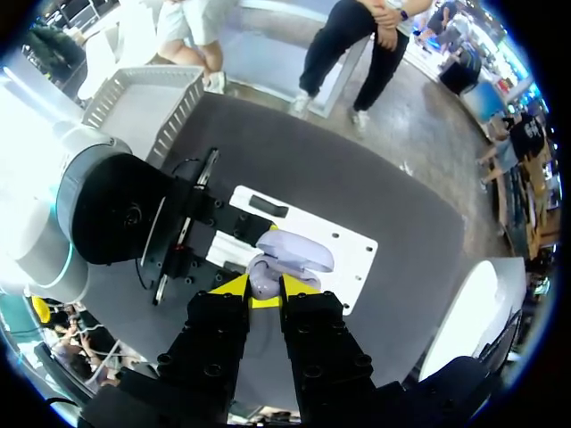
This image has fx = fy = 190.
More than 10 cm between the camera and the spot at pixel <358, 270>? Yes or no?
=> Yes
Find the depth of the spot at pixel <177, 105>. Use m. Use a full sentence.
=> The spot at pixel <177, 105> appears at a camera distance of 0.269 m.
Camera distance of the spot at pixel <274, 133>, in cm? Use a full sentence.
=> Along the camera's viewing axis, the spot at pixel <274, 133> is 35.0 cm out.
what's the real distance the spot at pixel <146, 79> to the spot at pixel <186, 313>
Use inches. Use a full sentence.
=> The direct distance between the spot at pixel <146, 79> and the spot at pixel <186, 313> works out to 22.9 in.
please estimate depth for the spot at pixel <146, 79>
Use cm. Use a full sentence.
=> Looking through the camera, the spot at pixel <146, 79> is about 33.2 cm away.
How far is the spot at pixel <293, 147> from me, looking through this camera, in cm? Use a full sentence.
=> The spot at pixel <293, 147> is at a depth of 34.8 cm.
